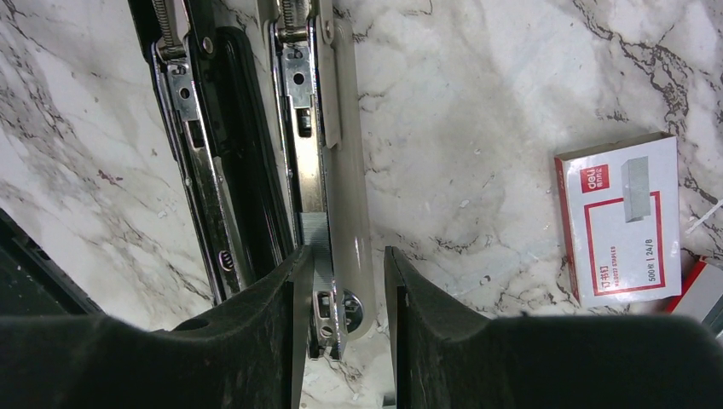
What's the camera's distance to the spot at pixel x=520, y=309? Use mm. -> 179
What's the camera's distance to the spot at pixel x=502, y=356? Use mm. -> 32
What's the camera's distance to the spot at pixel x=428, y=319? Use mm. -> 74
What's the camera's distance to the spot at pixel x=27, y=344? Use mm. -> 32
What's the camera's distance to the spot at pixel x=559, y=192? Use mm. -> 156
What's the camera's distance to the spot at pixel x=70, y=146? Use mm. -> 191
